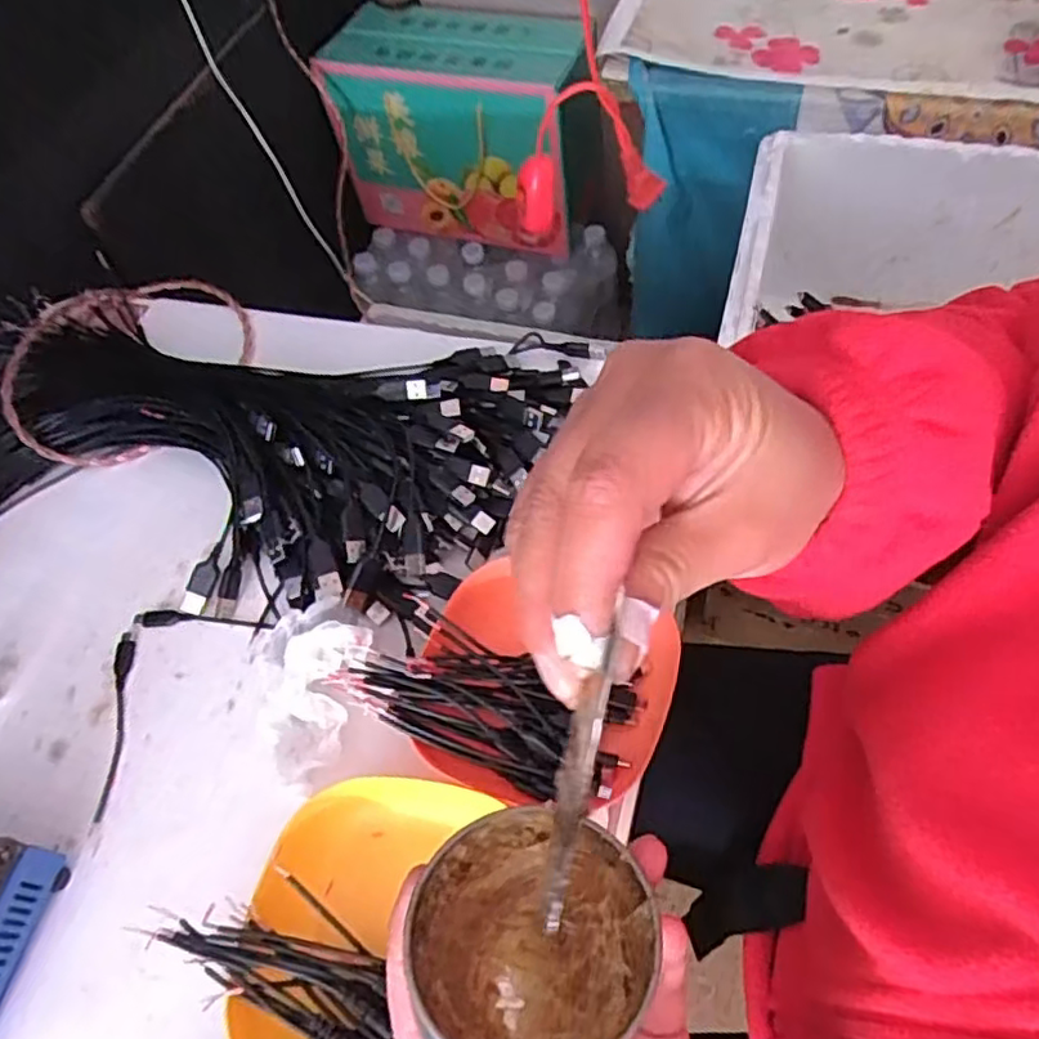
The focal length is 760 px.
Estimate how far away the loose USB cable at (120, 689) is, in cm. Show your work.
Edge pixels: (128, 629), (102, 821)
Actual span ~ 11.6 cm
Span in the image = sqrt((128 - 102)**2 + (821 - 629)**2) = 194 px
Depth = focal length * actual span / span in the image = 760 * 11.6 / 194 = 45.4 cm
